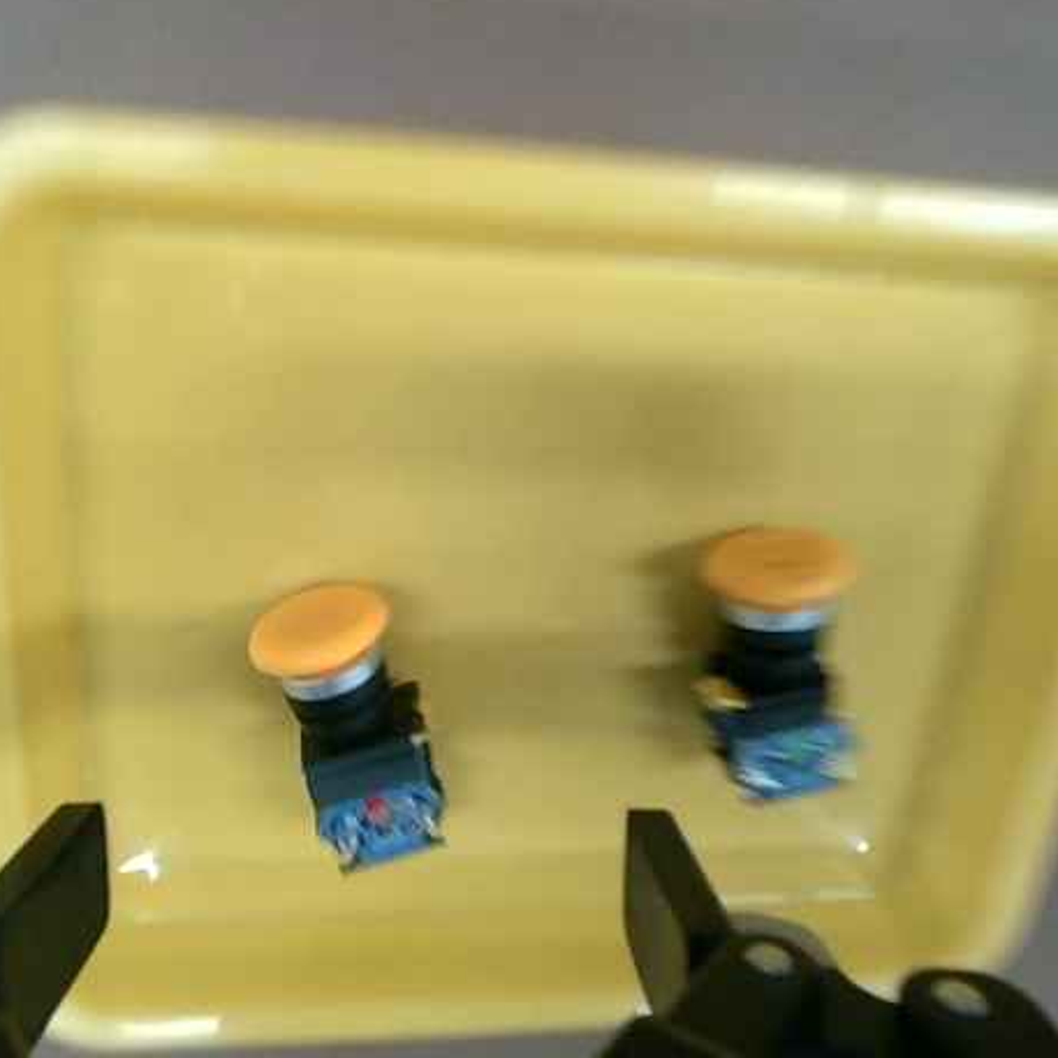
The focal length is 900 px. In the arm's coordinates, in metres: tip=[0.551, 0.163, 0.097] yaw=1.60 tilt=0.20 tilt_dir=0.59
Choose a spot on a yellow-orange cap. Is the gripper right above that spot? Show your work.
Yellow-orange cap: pixel (316, 635)
Going straight down, the gripper lands at: (360, 646)
Error right in the image: about -0.012 m
Error up in the image: about 0.002 m
Image right, in the arm's axes = (cos(yaw), sin(yaw)) = (cos(1.60), sin(1.60)) = (-0.029, 1.000)
Image up, in the arm's axes = (-sin(yaw), cos(yaw)) = (-1.000, -0.029)
Move = error right * image right + error up * image up = -0.012 * (-0.029, 1.000) + 0.002 * (-1.000, -0.029) = (-0.002, -0.012) m
Target = tip + move = (0.551, 0.163) + (-0.002, -0.012) = (0.549, 0.151) m
Distance to move = sqrt((-0.002)^2 + (-0.012)^2) = 0.012 m
Lined up (within 0.02 m)? 0.012 < 0.02, so yes
